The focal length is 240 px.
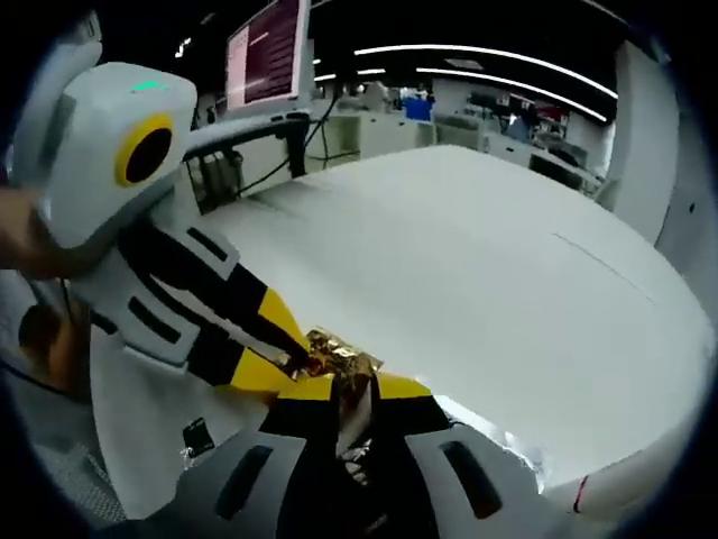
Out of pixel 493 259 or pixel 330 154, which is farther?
pixel 330 154

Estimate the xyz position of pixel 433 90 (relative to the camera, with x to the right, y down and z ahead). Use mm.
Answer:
(1767, -4047, 3989)

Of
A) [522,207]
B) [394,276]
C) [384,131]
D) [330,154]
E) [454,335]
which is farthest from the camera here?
[330,154]

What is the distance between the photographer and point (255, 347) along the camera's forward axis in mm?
151

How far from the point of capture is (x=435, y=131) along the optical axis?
1.60 meters

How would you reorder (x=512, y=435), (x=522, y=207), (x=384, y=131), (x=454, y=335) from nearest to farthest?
(x=512, y=435)
(x=454, y=335)
(x=522, y=207)
(x=384, y=131)

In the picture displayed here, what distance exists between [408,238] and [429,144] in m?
2.24

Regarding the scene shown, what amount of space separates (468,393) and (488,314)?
0.243 ft

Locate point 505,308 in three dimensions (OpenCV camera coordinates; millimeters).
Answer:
(130, 32, 175)

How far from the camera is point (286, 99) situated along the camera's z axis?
285mm

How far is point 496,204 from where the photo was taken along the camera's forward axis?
35.2cm

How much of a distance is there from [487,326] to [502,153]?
2183 millimetres

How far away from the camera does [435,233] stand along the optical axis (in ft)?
0.88

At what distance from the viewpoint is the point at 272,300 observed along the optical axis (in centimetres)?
13.0

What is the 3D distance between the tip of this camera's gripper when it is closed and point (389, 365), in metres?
0.02

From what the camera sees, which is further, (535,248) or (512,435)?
(535,248)

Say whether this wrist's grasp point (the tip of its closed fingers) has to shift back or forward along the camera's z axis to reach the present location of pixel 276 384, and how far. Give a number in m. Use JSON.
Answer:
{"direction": "back", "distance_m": 0.021}

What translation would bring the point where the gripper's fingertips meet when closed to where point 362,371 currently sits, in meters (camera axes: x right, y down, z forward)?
(-0.007, 0.002, 0.000)

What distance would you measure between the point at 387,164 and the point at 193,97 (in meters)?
0.51

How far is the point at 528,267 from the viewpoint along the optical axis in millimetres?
217

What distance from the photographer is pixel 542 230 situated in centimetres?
28.9

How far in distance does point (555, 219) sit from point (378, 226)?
36.6 cm

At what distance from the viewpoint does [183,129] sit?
6.1 centimetres

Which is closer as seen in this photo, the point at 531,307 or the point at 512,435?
the point at 512,435

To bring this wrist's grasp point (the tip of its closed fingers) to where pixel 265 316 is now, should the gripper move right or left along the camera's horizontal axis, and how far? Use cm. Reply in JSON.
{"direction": "left", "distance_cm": 6.0}

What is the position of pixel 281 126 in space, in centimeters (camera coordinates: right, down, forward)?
(-10.3, -20.1, 27.6)

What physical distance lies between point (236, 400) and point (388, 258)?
0.18 meters
